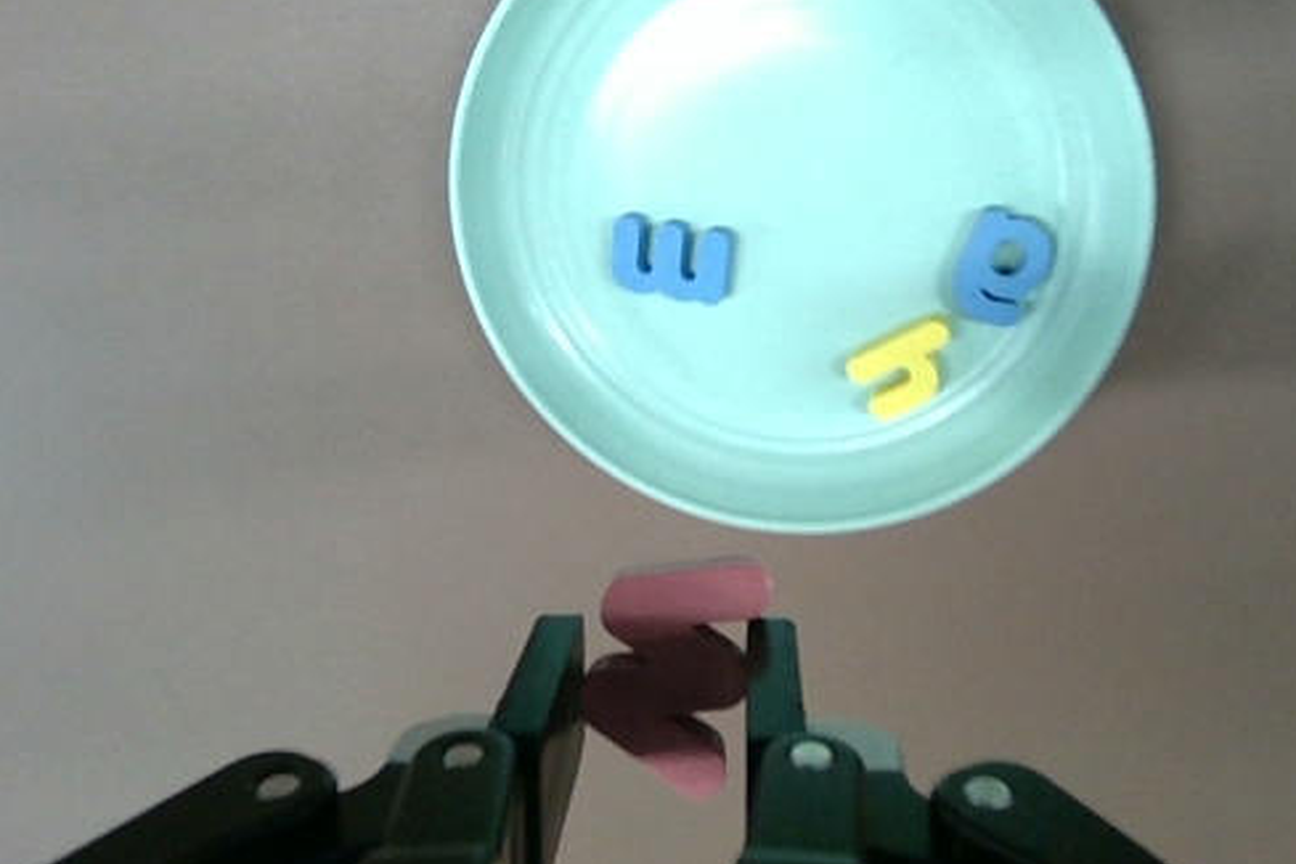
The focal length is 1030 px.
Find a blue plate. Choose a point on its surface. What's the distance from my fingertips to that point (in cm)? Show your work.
Where the fingertips would meet: pixel (662, 707), depth ~ 16.4 cm
Blue plate: pixel (804, 173), depth ~ 30.6 cm
Forward = object depth - fingertip depth = 30.6 - 16.4 = 14.2 cm
Right of the fingertips ~ 3.4 cm
Down from the fingertips ~ -10.5 cm
Distance = sqrt(forward**2 + right**2 + down**2) = sqrt(14.2**2 + 3.4**2 + (-10.5)**2) = 18.0 cm
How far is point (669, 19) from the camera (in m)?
0.296
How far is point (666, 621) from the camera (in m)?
0.148
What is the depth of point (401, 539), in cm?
38.3
